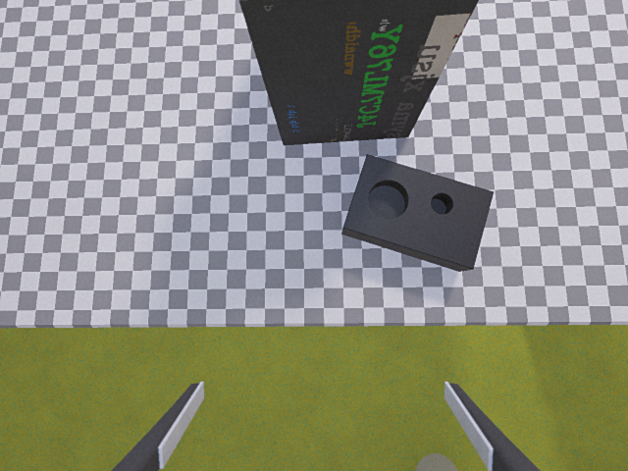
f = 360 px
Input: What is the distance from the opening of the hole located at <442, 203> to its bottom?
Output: Around 1.3 cm
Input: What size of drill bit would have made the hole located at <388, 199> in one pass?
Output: Around 2.4 cm
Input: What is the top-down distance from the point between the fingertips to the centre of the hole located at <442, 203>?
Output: Around 11.2 cm
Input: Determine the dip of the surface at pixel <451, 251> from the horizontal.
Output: Around 0 degrees
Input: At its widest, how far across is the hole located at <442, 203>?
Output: Around 1.3 cm
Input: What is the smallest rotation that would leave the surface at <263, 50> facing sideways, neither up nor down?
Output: Around 0 degrees
